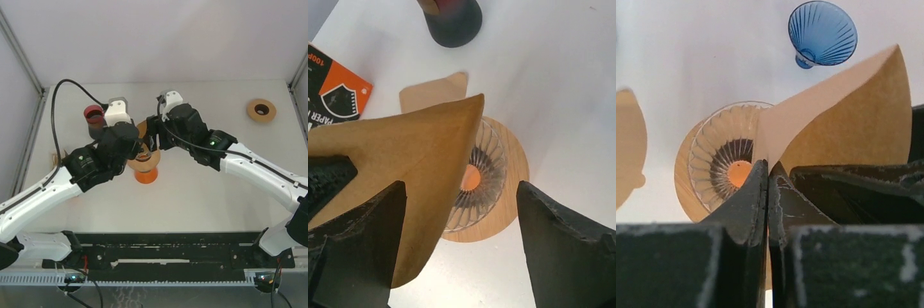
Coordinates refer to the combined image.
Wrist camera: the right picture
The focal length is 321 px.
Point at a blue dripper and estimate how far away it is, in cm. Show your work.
Pixel: (822, 28)
Edges: (789, 37), (855, 29)
Apparent size = √((855 − 789)² + (37 − 29)²) = 66 px
Actual size ≈ 8.9 cm
Distance from the camera = focal length × actual size ÷ apparent size = 321 × 8.9 ÷ 66 = 43.3 cm
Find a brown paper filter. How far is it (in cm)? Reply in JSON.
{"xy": [842, 110], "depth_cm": 14.2}
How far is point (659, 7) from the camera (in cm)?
46.5
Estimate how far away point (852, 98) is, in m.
0.141
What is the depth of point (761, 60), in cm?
47.9
